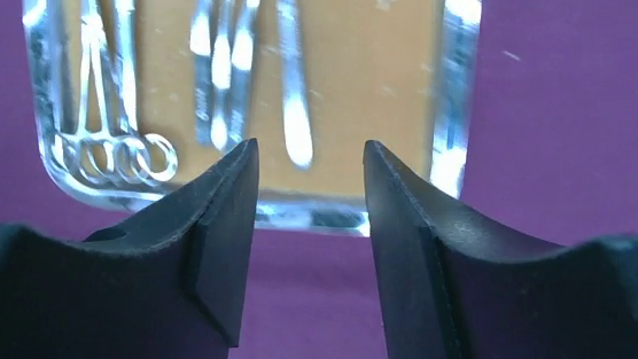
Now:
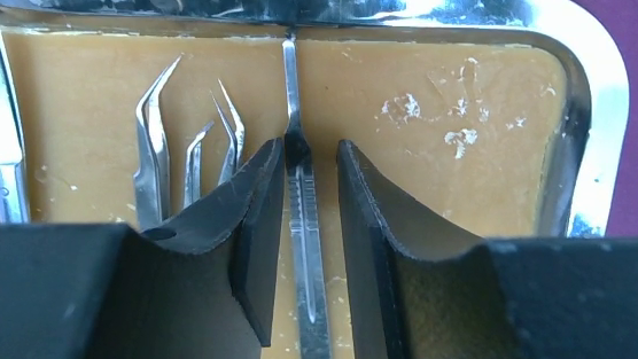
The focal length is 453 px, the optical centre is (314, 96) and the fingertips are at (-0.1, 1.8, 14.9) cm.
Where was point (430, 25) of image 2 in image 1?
out of view
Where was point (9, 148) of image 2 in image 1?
[128, 1]
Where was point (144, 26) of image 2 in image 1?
out of view
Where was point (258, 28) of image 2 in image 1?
out of view
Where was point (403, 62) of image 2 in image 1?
out of view
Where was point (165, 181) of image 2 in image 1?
[211, 25]
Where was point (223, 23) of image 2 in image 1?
out of view
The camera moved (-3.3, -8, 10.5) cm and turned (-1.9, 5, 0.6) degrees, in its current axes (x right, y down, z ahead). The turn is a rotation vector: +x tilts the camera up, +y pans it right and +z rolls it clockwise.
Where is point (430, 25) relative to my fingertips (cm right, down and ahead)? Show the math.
Match in image 1: out of view, so can't triangulate
Depth ≈ 13.1 cm
Right of the camera = (x - centre x) × depth / focal length = (430 - 314) × 13.1 / 453 = 3.4 cm
Down from the camera = (y - centre y) × depth / focal length = (25 - 96) × 13.1 / 453 = -2.1 cm
Offset = (right, down, depth) - fingertips = (3.4, -2.1, 13.1) - (-0.1, 1.8, 14.9) = (3.5, -3.9, -1.8) cm
Between the fingers? no
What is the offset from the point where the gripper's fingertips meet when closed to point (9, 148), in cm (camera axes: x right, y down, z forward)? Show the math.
Match in image 1: (128, 1)
Lens distortion: small
Corrected for the turn = (128, 1) rotated by (1.9, -5, -0.6) degrees = (77, -17)
Parallax in y = -17 - 148 = -165 px
Pixels from centre = -17 - 96 = -113 px
Depth = (focal length × move down - pixels from centre × move ahead) / parallax = (453 × (-8) - (-113) × 10.5) / (-165) = (-3624 - (-1186.5)) / (-165) = -2437.5 / (-165) = 14.8 cm
Right of the camera = (x - centre x) × depth / focal length = (9 - 314) × 14.8 / 453 = -10.0 cm
Down from the camera = (y - centre y) × depth / focal length = (148 - 96) × 14.8 / 453 = 1.7 cm
Offset = (right, down, depth) - fingertips = (-10.0, 1.7, 14.8) - (-0.1, 1.8, 14.9) = (-9.9, -0.1, -0.1) cm
Between the fingers? no
